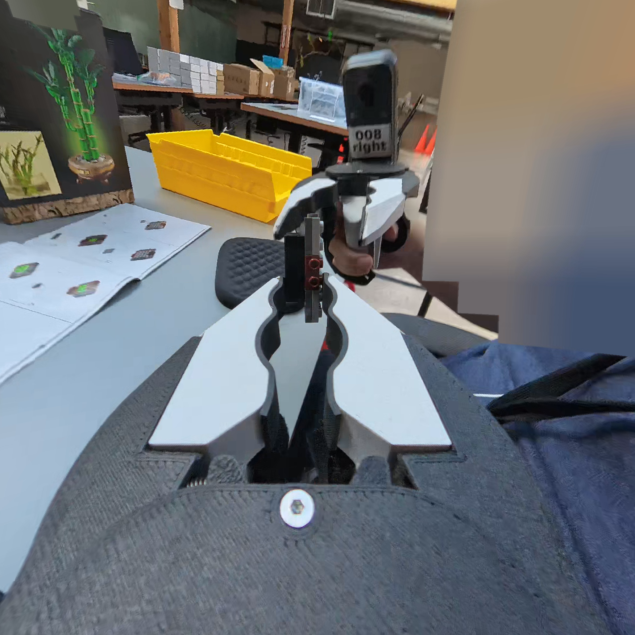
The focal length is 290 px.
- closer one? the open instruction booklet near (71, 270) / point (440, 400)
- point (440, 400)
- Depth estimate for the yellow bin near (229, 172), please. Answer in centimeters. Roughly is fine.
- 54 cm
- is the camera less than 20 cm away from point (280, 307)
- yes
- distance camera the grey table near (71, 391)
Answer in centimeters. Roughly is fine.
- 24 cm
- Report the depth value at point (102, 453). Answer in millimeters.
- 62 mm
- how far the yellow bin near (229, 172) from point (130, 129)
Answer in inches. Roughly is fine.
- 171 in
